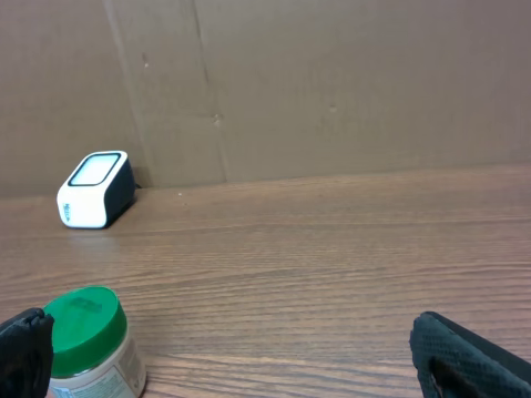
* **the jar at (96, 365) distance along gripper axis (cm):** 10
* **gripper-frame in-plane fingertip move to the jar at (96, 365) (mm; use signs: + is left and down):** +99, +135
